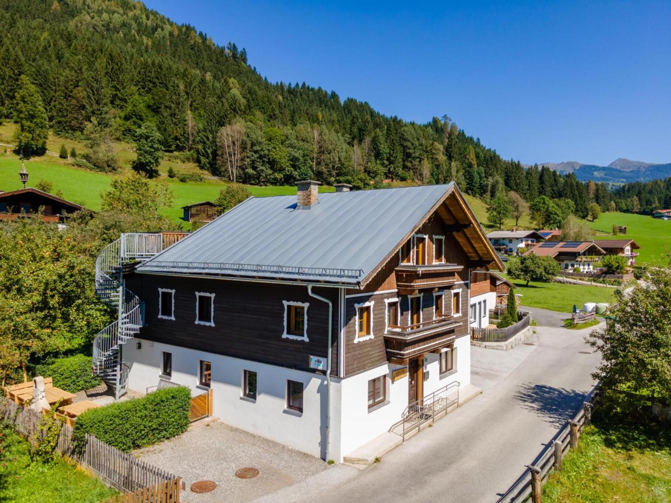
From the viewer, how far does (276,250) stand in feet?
62.5

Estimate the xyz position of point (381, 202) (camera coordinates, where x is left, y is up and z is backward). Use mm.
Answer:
(-2211, 2322, -20812)

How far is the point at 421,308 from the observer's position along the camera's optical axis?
67.0ft

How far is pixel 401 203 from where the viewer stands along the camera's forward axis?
65.6 ft

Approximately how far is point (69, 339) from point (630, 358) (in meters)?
27.2

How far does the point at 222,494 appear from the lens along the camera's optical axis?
45.0 ft

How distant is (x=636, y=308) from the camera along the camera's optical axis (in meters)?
18.1

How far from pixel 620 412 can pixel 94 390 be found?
25.7m

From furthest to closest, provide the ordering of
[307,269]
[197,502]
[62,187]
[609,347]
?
1. [62,187]
2. [609,347]
3. [307,269]
4. [197,502]

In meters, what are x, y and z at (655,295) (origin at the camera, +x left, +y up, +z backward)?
(-13.07, -1.79, -17.88)

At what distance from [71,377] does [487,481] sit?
20.4 metres

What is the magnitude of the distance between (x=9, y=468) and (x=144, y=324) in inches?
355

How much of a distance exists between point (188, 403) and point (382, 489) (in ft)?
29.9

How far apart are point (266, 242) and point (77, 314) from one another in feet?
38.2

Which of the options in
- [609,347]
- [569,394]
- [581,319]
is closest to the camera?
[609,347]

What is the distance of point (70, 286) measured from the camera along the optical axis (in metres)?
23.4

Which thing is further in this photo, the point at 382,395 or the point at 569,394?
the point at 569,394

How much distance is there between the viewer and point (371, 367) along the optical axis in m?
17.2

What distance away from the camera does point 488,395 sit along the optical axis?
23391 mm

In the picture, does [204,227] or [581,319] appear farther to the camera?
[581,319]

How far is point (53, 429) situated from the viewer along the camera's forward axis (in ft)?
49.0

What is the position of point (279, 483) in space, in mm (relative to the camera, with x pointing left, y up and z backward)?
(1855, -7668, -14438)

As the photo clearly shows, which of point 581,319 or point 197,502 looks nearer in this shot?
point 197,502
